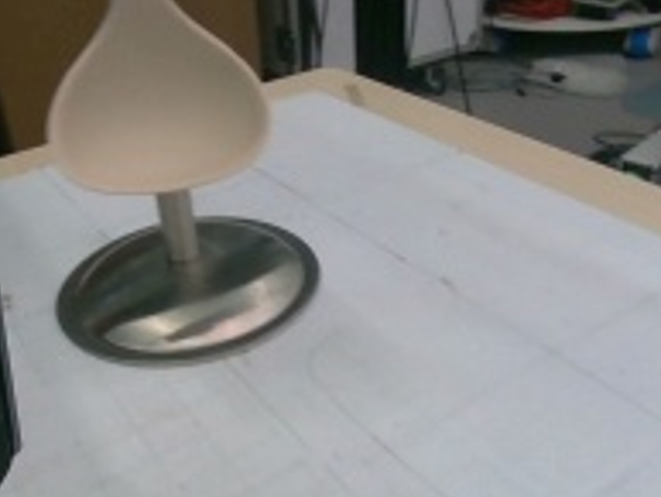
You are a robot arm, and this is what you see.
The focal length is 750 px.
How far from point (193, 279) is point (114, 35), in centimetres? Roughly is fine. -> approximately 14 centimetres
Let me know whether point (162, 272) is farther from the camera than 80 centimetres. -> no
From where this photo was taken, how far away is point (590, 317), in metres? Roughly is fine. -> approximately 0.38 metres
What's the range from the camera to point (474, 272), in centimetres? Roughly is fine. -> approximately 42 centimetres
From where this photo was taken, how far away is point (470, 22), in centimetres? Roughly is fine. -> approximately 267 centimetres
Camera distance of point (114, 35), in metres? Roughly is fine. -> approximately 0.32 metres
